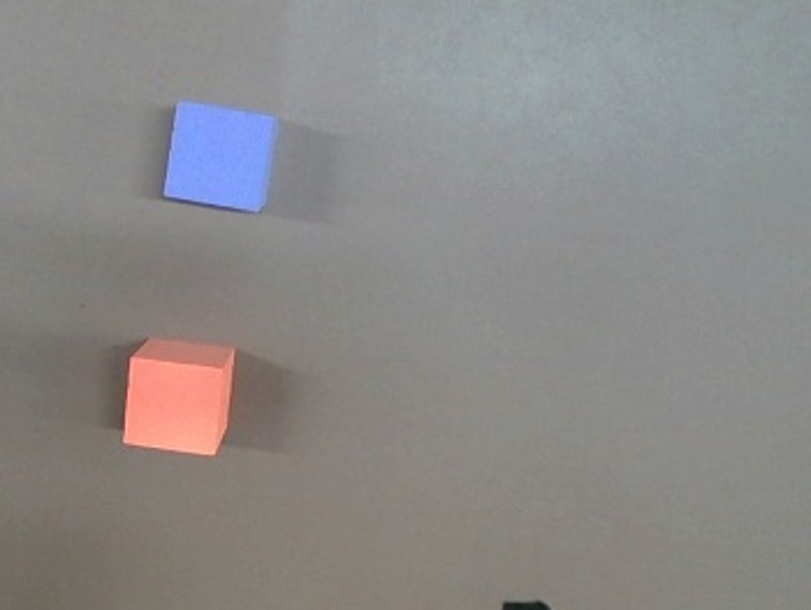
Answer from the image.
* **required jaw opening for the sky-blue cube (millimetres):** 66
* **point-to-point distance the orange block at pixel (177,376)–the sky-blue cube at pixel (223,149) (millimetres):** 151
